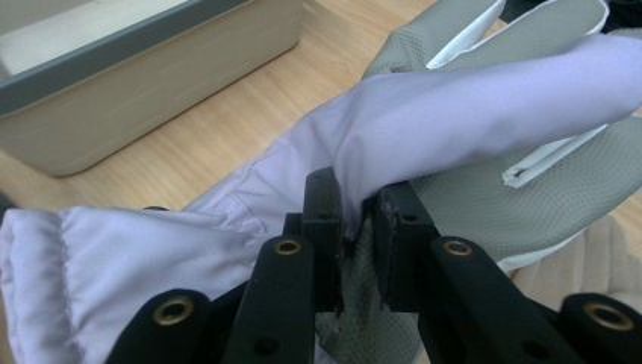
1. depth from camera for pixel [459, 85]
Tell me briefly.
About 8.5 cm.
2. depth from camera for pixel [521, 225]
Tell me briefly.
About 9.8 cm.
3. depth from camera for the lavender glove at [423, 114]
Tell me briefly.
About 8.5 cm.
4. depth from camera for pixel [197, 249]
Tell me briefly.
About 18.1 cm.
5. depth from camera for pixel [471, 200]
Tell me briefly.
About 10.2 cm.
